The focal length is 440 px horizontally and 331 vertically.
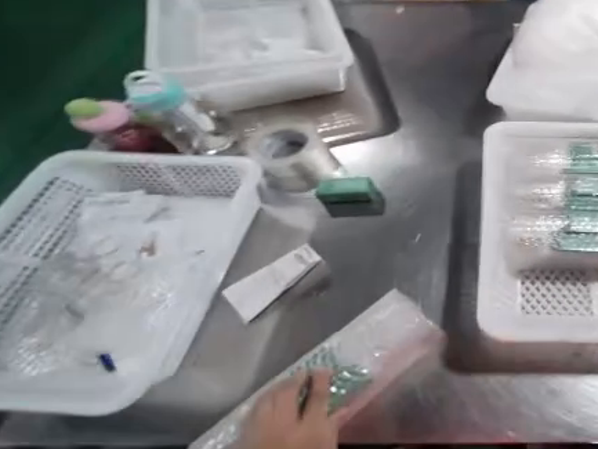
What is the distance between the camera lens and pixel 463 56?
3.171 feet

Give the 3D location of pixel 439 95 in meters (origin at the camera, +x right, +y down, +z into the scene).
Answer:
(0.265, -0.351, 0.853)

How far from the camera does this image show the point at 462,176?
0.69 m

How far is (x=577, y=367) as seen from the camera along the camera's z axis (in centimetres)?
50.1

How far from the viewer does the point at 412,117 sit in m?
0.82

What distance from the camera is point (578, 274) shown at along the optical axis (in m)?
0.54

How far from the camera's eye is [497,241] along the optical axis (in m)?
0.51

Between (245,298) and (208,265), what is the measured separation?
0.08 m

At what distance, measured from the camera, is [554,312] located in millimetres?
532

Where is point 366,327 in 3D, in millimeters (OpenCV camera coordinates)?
(74, 148, 521)

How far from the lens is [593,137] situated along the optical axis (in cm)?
52.7

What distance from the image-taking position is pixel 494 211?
0.53 m

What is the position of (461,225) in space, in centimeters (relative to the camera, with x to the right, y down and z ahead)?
(24.0, 1.0, 66.9)

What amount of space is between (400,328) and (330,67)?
62.4 centimetres
